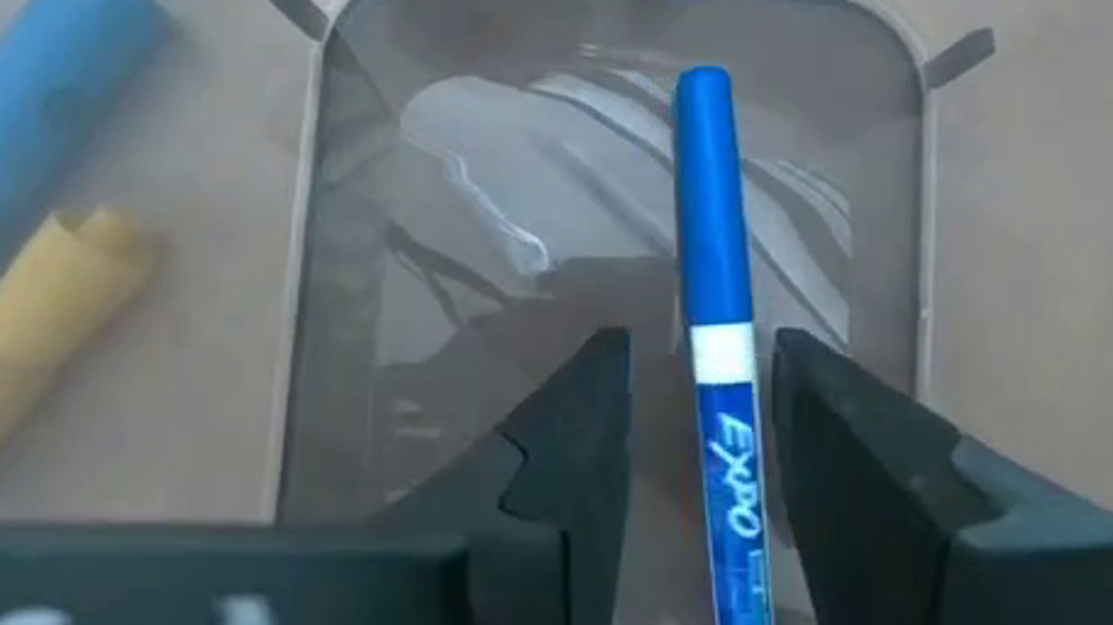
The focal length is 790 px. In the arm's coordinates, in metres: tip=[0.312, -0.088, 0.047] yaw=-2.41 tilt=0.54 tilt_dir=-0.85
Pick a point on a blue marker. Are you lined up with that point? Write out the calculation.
Blue marker: at (711, 318)
Spot straight below the gripper: (707, 383)
Gap right in the image: about 0.000 m
Gap up in the image: about 0.008 m
Image right, in the arm's axes = (cos(yaw), sin(yaw)) = (cos(-2.41), sin(-2.41)) = (-0.744, -0.668)
Image up, in the arm's axes = (-sin(yaw), cos(yaw)) = (0.668, -0.744)
Move = gap right * image right + gap up * image up = 0.000 * (-0.744, -0.668) + 0.008 * (0.668, -0.744) = (0.005, -0.006) m
Target = tip + move = (0.312, -0.088) + (0.005, -0.006) = (0.317, -0.094) m
Distance to move = sqrt(0.005^2 + (-0.006)^2) = 0.008 m
Lined up (within 0.02 m)? 0.008 < 0.02, so yes
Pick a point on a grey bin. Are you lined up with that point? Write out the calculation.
Grey bin: at (320, 296)
Spot straight below the gripper: (707, 383)
Gap right in the image: about -0.070 m
Gap up in the image: about 0.017 m
Image right, in the arm's axes = (cos(yaw), sin(yaw)) = (cos(-2.41), sin(-2.41)) = (-0.744, -0.668)
Image up, in the arm's axes = (-sin(yaw), cos(yaw)) = (0.668, -0.744)
Move = gap right * image right + gap up * image up = -0.070 * (-0.744, -0.668) + 0.017 * (0.668, -0.744) = (0.063, 0.034) m
Target = tip + move = (0.312, -0.088) + (0.063, 0.034) = (0.375, -0.054) m
Distance to move = sqrt(0.063^2 + 0.034^2) = 0.072 m
Lined up (within 0.02 m)? 0.072 >= 0.02, so no
